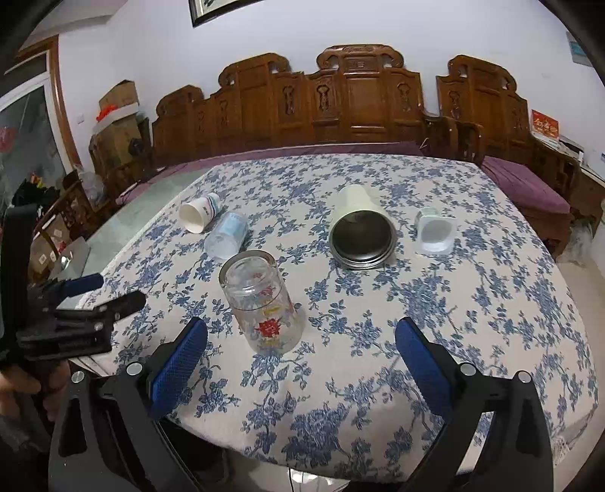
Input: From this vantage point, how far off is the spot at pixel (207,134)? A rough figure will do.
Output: The spot at pixel (207,134) sits 146 cm from the camera.
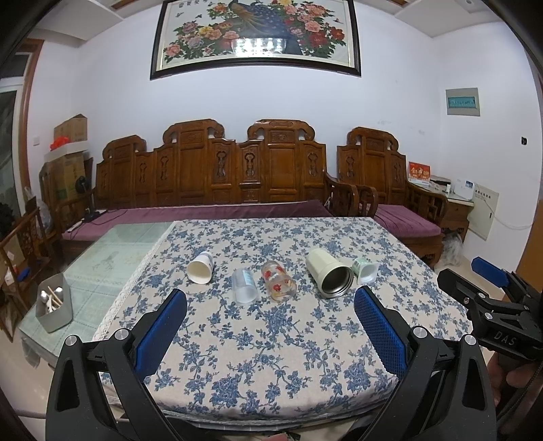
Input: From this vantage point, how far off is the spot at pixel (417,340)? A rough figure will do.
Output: The spot at pixel (417,340) sits 6 cm from the camera.
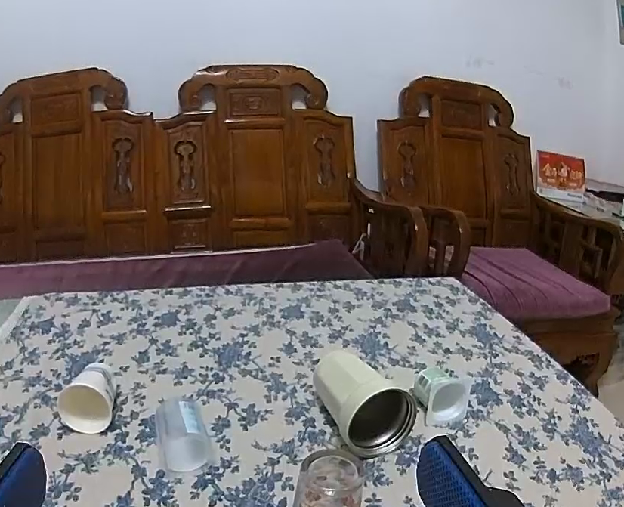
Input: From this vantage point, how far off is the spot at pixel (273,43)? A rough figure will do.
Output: The spot at pixel (273,43) sits 156 cm from the camera.
